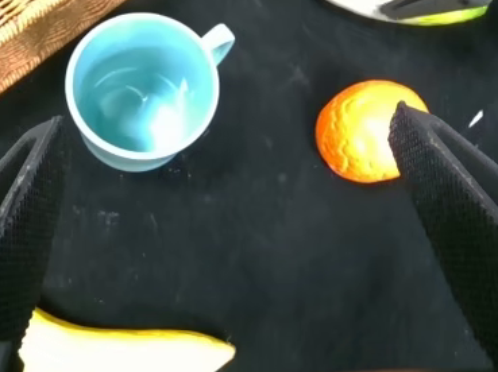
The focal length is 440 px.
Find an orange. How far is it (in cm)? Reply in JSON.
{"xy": [354, 120], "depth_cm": 28.6}
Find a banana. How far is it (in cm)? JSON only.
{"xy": [69, 352], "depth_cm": 25.2}
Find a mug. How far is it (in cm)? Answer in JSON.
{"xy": [141, 80], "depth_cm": 30.4}
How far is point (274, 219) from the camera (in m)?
0.321
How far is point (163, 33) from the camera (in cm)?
24.0
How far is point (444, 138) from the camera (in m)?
0.102
